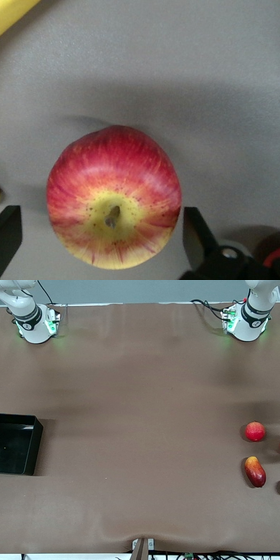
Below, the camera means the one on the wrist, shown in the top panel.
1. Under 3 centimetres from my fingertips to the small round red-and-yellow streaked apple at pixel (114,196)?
No.
